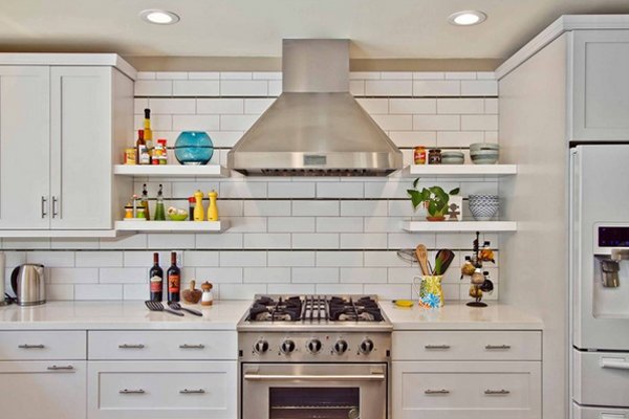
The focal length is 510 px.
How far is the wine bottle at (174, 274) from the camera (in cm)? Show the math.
Edge pixels: (173, 251), (173, 303)
Real size parallel to the image plane: about 30.8 cm
Apparent size = 303 - 251 = 52 px
Distance = focal length * real size / apparent size = 510 * 30.8 / 52 = 302.1 cm
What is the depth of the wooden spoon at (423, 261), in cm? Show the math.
Edge pixels: (419, 244), (425, 275)
Real size parallel to the image plane: about 18.8 cm
Apparent size = sqrt((425 - 419)^2 + (275 - 244)^2) = 32 px
Distance = focal length * real size / apparent size = 510 * 18.8 / 32 = 299.6 cm
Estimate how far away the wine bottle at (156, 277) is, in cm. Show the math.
Edge pixels: (155, 252), (155, 301)
Real size parallel to the image plane: about 29.3 cm
Apparent size = 301 - 252 = 49 px
Distance = focal length * real size / apparent size = 510 * 29.3 / 49 = 305.0 cm
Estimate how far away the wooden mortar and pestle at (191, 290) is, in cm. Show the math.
Edge pixels: (192, 279), (192, 304)
Real size parallel to the image plane: about 14.3 cm
Apparent size = 304 - 279 = 25 px
Distance = focal length * real size / apparent size = 510 * 14.3 / 25 = 291.7 cm
